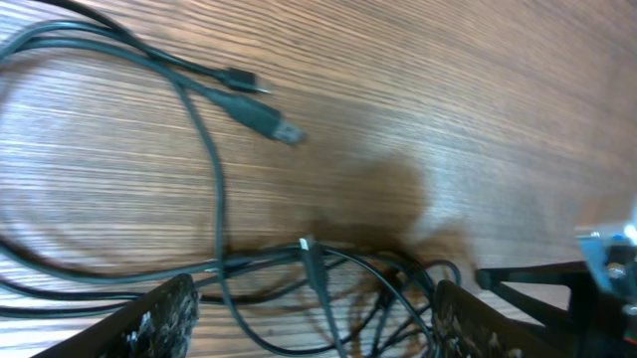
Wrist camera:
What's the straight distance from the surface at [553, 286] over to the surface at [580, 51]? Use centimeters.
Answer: From the surface at [553, 286] to the surface at [580, 51] it is 22 cm.
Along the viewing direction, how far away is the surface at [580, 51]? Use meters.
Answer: Seen from the camera, the surface at [580, 51] lies at a depth of 0.28 m.
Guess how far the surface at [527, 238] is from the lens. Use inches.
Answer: The camera sees the surface at [527, 238] at a depth of 11 in.
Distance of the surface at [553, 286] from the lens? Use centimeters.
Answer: The surface at [553, 286] appears at a camera distance of 31 cm.
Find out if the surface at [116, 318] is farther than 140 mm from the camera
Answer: no
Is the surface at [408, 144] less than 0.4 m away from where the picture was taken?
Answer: yes
